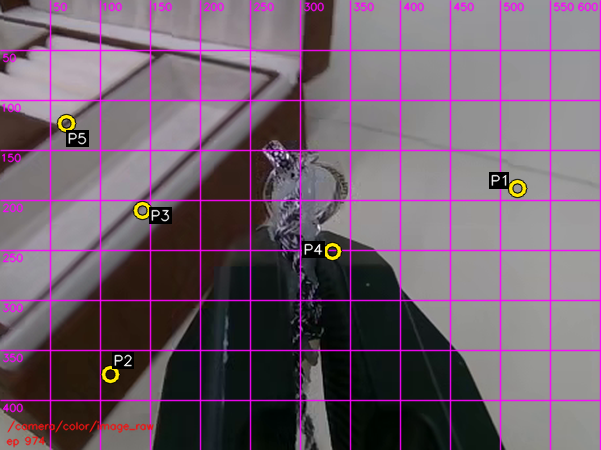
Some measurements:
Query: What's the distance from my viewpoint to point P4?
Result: It's 83 millimeters away.
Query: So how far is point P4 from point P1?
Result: That's roughly 198 millimeters.
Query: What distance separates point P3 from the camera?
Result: About 168 millimeters.
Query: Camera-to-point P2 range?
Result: Looks like 171 millimeters.
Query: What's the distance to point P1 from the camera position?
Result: Depth: 254 millimeters.
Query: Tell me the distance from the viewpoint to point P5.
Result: Around 210 millimeters.
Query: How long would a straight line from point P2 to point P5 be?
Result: About 109 millimeters.
